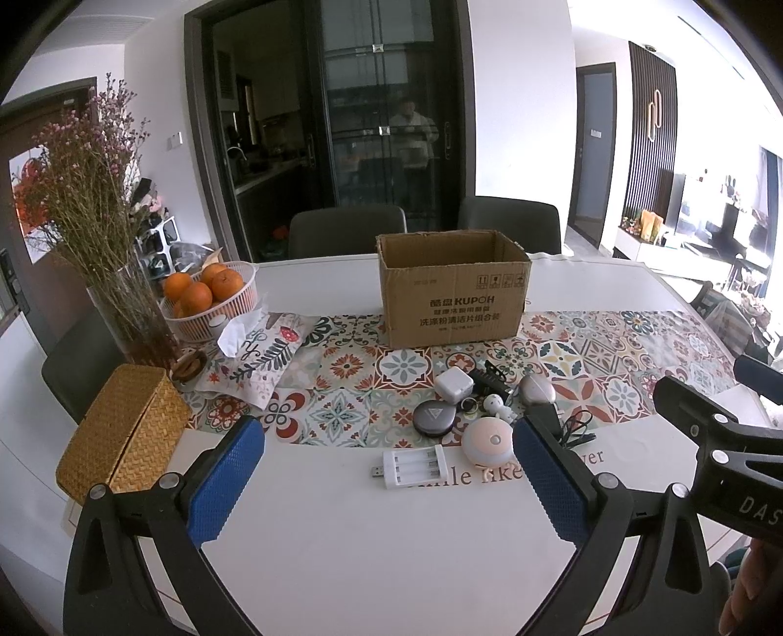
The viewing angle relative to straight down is 54°.
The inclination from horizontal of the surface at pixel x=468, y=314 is 90°.
